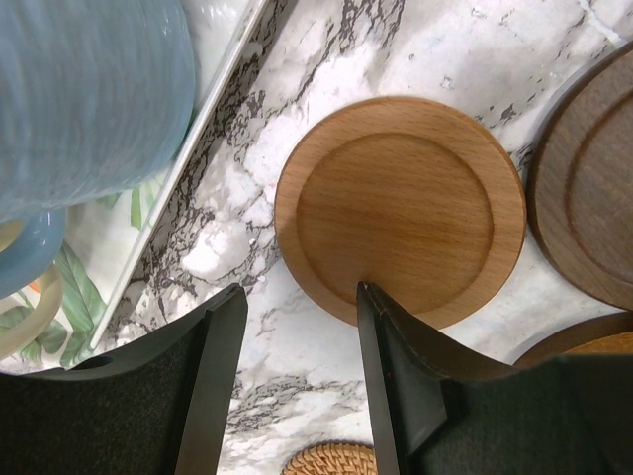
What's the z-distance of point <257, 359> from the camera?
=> From where the picture was taken, point <257, 359> is about 190 millimeters away.
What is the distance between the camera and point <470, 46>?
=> Seen from the camera, point <470, 46> lies at a depth of 119 millimeters.
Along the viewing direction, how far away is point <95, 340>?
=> The distance from the camera to point <95, 340> is 187 millimeters.
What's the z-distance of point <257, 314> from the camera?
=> The camera is separated from point <257, 314> by 179 millimeters.
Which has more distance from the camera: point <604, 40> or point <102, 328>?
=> From the camera's viewpoint, the farther of point <102, 328> and point <604, 40> is point <102, 328>.
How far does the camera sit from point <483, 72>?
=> From the viewpoint of this photo, point <483, 72> is 120 millimeters away.
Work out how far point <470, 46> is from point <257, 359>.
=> The distance of point <470, 46> from point <257, 359> is about 158 millimeters.
